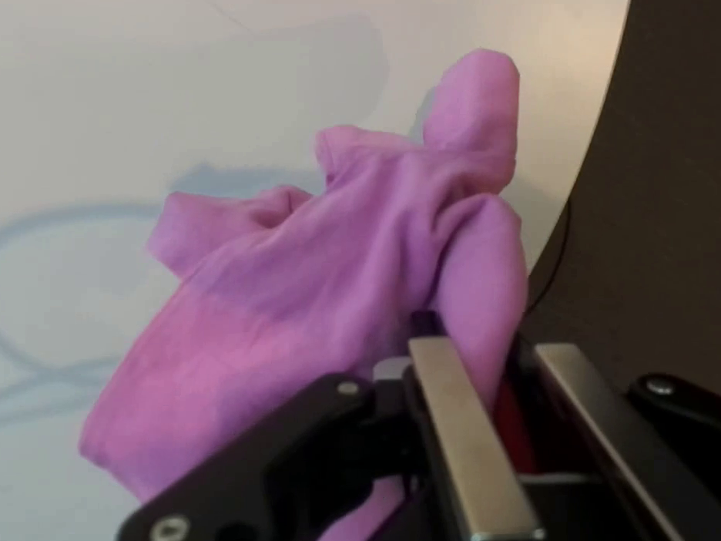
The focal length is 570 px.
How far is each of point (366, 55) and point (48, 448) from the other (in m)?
0.32

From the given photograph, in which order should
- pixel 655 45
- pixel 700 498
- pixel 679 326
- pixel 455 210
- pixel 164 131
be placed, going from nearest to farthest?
1. pixel 700 498
2. pixel 455 210
3. pixel 164 131
4. pixel 655 45
5. pixel 679 326

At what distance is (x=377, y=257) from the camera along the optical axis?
0.16m

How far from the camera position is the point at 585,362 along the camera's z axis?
5.21 inches

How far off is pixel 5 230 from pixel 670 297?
1680 mm

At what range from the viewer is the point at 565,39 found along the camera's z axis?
0.30 metres

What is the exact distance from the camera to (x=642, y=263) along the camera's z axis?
1.51 metres

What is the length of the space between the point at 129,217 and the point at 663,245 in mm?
1513

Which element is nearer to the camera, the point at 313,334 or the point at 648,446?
the point at 648,446

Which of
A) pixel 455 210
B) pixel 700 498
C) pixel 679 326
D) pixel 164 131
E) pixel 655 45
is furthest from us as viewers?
pixel 679 326

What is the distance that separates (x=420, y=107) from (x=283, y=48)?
0.08 meters

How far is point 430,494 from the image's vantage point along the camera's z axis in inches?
3.54

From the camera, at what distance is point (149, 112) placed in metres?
0.28

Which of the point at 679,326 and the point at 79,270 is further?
the point at 679,326

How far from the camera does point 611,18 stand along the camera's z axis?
0.30m

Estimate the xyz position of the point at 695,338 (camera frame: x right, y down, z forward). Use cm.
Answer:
(100.5, 20.5, 169.8)

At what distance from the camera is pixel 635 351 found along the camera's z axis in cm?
167.0

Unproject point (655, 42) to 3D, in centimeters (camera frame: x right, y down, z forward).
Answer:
(64.2, -49.7, 123.4)

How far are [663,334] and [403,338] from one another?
174.8 centimetres

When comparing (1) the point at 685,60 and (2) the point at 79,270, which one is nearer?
(2) the point at 79,270

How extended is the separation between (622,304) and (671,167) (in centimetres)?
39.3

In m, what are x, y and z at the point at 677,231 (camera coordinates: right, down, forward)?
(0.833, -0.102, 1.487)

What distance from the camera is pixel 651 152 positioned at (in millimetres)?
1359
